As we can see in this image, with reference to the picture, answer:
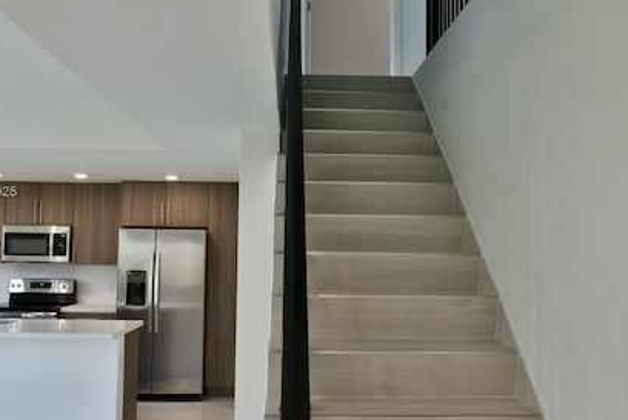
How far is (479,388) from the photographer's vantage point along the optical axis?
2.54 m

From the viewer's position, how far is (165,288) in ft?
21.9

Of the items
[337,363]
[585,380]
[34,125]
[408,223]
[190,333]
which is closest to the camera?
[585,380]

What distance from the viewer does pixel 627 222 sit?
1731 millimetres

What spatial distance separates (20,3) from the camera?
1.86 m

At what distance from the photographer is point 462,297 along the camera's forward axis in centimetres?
285

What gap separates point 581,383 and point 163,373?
530cm

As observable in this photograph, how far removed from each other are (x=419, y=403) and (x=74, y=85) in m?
2.70

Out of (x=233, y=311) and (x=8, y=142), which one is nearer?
(x=8, y=142)

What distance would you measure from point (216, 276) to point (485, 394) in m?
4.73

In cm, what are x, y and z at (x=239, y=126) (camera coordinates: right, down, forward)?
(-45, -50, 391)

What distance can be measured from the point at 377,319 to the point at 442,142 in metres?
1.42

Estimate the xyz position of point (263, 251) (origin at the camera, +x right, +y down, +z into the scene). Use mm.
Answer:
(-298, 246, 3923)

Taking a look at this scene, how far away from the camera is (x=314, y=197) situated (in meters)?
3.48

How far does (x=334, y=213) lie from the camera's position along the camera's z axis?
346 cm

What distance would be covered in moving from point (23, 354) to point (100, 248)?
233 centimetres

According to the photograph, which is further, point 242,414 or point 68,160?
point 68,160

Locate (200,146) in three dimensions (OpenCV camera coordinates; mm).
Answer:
(-814, -455, 4714)

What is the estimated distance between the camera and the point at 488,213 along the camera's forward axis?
2970mm

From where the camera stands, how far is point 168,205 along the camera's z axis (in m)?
6.96

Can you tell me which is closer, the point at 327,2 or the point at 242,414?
the point at 242,414

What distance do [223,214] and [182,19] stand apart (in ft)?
16.6

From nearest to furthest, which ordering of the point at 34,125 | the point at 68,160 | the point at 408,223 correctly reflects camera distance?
the point at 408,223 → the point at 34,125 → the point at 68,160
